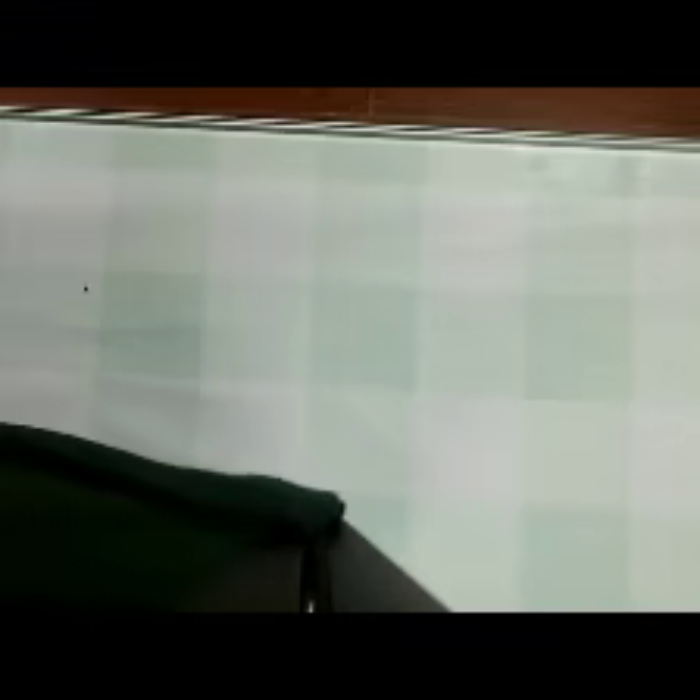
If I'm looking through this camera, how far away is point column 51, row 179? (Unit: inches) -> About 11.1 in from the camera.
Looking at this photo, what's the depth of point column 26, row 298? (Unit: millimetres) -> Looks like 276 mm.
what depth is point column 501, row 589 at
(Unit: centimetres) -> About 26.3 cm.
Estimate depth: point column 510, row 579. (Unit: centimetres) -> Roughly 26.4 cm from the viewpoint.
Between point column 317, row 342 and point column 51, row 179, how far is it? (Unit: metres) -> roughly 0.123 m
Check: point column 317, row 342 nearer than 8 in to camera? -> No
